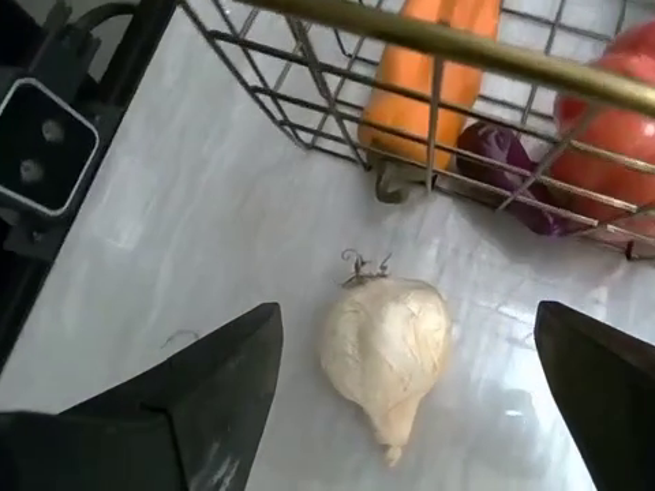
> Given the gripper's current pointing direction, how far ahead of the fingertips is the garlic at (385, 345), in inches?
Something like 0.7in.
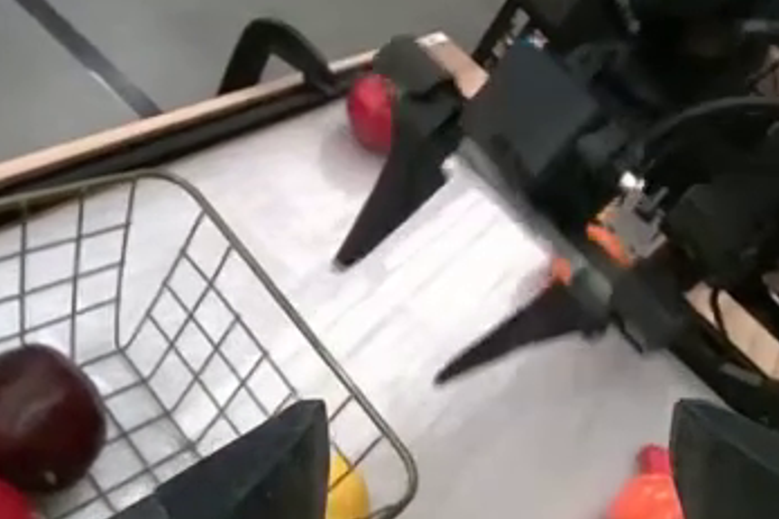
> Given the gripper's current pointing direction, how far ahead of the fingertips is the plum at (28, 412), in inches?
Something like 8.1in.
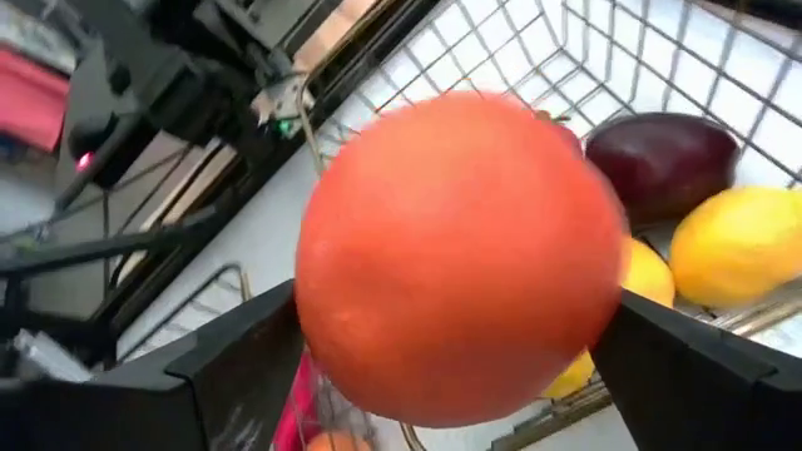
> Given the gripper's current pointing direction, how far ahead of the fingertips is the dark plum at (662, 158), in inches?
Something like 4.4in.
